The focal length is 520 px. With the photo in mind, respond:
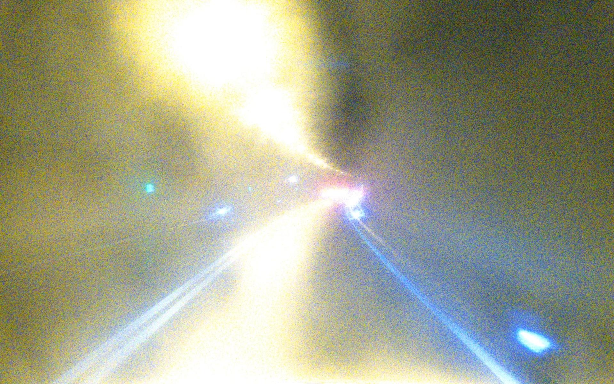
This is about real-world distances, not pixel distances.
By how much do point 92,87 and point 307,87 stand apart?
24.6ft

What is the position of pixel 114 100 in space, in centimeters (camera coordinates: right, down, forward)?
(-654, -276, 1705)

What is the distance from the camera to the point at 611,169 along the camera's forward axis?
5.94 metres

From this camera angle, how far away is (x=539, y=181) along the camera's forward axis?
7.90 meters

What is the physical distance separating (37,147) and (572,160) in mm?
11985

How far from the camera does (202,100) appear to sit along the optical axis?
21543 mm

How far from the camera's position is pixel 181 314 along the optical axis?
20.9ft

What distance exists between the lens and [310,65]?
15.9 meters

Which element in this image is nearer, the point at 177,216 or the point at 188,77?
the point at 188,77

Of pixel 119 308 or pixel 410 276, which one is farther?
pixel 410 276

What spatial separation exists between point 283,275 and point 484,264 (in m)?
3.73

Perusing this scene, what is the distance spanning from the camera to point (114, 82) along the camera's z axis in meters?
16.1

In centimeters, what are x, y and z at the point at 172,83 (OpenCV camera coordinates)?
(-486, -350, 1805)

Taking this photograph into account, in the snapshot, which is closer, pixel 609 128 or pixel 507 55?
pixel 609 128

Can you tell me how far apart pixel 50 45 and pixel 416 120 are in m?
10.6

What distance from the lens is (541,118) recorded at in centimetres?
765

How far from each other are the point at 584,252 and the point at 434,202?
8322mm

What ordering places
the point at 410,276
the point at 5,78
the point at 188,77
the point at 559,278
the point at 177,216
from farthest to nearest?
the point at 177,216
the point at 188,77
the point at 5,78
the point at 410,276
the point at 559,278

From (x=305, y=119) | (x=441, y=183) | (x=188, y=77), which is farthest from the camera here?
(x=305, y=119)

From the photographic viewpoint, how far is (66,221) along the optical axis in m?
14.3

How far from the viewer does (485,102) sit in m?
10.0

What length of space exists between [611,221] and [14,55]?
38.8 ft

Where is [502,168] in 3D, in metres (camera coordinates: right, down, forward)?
(3.45, -0.35, 9.37)
